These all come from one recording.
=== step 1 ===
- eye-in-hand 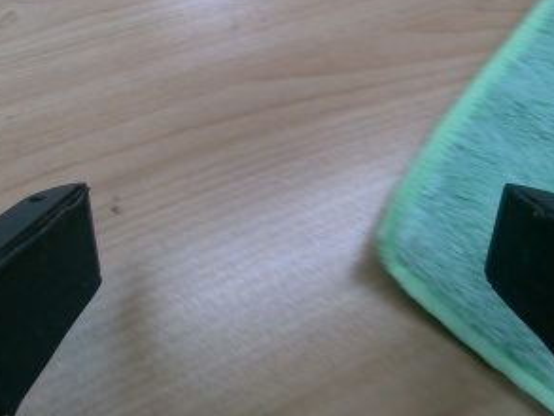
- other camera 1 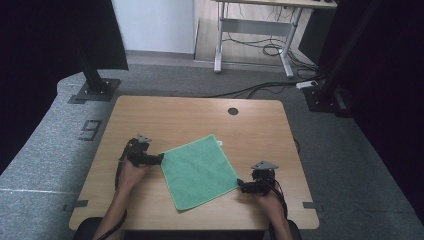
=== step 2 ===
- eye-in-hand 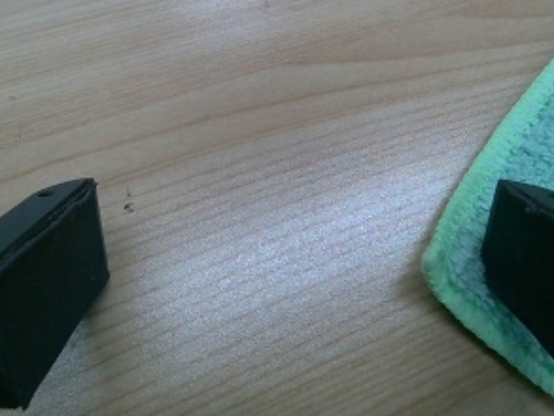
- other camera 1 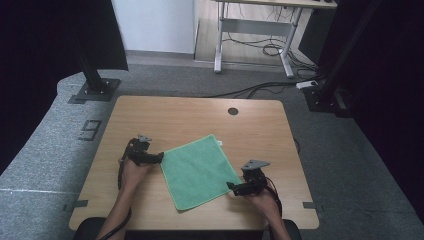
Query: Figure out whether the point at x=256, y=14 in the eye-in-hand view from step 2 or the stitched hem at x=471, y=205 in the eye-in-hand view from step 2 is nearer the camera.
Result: the stitched hem at x=471, y=205 in the eye-in-hand view from step 2
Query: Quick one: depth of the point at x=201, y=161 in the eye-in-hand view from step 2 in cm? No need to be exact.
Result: approximately 11 centimetres
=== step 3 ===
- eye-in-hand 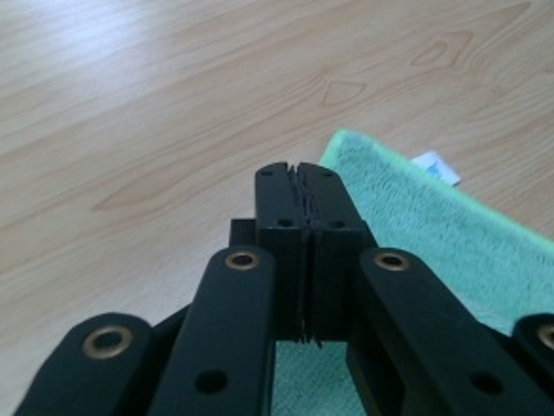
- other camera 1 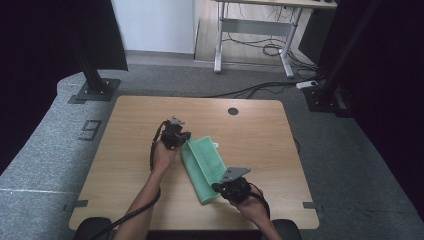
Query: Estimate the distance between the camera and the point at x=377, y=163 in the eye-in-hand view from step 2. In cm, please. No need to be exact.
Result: approximately 11 centimetres
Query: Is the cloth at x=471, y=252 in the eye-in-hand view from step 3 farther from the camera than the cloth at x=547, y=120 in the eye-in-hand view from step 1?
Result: yes
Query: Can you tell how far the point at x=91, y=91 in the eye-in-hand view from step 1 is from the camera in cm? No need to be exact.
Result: approximately 14 centimetres
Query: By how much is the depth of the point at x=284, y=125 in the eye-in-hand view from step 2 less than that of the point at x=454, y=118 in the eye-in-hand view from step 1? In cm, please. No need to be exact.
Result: 2 centimetres
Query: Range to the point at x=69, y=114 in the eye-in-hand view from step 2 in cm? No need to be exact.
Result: approximately 11 centimetres
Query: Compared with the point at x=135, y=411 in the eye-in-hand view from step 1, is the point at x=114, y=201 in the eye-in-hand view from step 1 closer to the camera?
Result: no
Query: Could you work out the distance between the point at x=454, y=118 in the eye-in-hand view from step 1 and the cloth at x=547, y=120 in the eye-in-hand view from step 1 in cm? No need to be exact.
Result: approximately 3 centimetres
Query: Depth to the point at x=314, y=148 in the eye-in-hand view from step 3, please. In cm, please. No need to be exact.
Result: approximately 20 centimetres
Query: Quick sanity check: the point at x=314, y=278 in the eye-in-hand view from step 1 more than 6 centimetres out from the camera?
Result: yes
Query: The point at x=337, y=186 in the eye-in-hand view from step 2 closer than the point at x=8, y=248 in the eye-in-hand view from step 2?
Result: no
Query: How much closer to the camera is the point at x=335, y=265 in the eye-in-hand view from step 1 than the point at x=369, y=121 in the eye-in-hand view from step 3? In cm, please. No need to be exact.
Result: 10 centimetres
